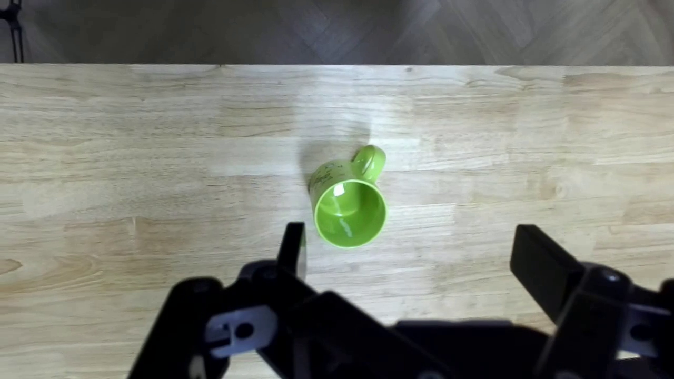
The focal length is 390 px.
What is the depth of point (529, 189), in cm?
56.7
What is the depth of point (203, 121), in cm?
47.8
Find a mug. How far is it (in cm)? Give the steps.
Pixel: (350, 216)
Opposite edges: (346, 160), (348, 248)
Apparent span = sqrt((348 - 346)^2 + (248 - 160)^2) = 88 px
True span: about 11.1 cm
Depth = focal length * true span / apparent span = 390 * 11.1 / 88 = 49.2 cm
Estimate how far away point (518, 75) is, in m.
0.510
